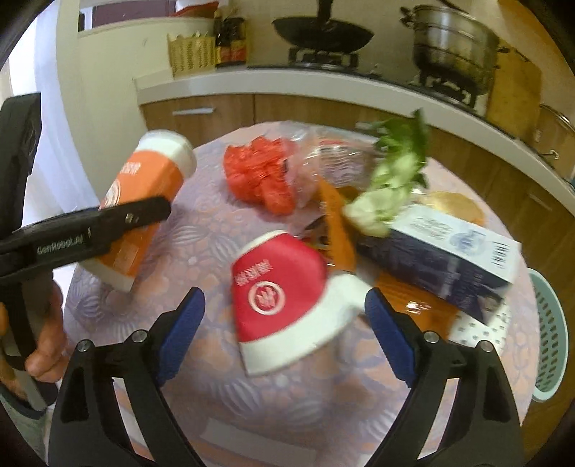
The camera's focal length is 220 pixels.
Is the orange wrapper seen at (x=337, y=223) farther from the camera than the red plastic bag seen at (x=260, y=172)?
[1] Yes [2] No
2
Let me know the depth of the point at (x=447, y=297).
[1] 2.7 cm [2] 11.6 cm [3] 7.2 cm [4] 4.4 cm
2
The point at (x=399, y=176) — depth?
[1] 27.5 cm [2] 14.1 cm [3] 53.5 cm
2
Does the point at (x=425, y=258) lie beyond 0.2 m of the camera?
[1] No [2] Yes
1
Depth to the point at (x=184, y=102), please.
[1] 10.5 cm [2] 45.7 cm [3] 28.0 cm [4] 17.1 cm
2
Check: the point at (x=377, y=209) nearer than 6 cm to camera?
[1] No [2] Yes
1
